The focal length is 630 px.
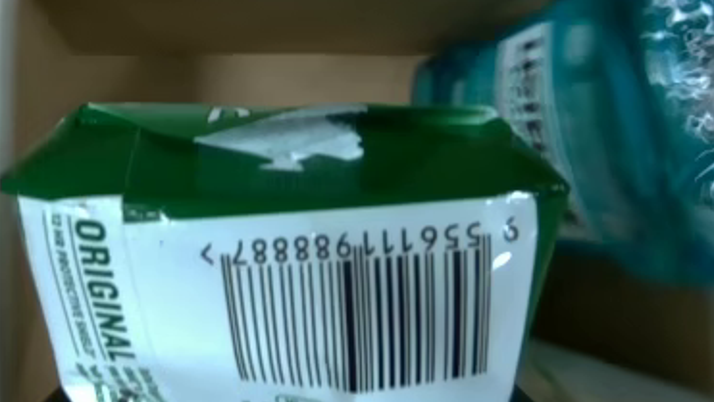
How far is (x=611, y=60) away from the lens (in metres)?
0.133

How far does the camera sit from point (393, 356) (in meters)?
0.065

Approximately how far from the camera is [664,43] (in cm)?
12.6

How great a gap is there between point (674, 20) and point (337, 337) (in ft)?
0.333

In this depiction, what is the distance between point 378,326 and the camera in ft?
0.208

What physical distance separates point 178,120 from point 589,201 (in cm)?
11.1

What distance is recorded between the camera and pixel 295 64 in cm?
24.3

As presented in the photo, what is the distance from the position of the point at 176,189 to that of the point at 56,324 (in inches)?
0.77

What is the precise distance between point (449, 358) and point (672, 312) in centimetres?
14.8

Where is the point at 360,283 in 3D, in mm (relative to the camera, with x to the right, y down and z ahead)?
(0, 8, 61)

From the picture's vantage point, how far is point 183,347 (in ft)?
0.207

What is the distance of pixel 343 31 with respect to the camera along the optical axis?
215 millimetres

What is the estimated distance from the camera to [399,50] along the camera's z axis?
0.249 metres

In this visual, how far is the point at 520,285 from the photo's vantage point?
0.065 meters

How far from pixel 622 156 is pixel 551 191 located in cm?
8.2

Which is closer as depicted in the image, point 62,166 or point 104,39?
point 62,166

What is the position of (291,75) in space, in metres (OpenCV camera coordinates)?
(-0.026, -0.049, 0.243)

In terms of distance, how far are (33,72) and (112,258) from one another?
4.71 inches

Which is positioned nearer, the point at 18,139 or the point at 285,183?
the point at 285,183

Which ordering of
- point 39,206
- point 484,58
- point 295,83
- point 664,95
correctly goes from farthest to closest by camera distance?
point 295,83 → point 484,58 → point 664,95 → point 39,206

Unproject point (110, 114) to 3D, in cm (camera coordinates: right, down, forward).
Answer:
(-2.8, -1.0, 6.9)

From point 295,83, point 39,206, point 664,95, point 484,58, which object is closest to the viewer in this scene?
point 39,206

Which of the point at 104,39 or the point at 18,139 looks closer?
the point at 18,139
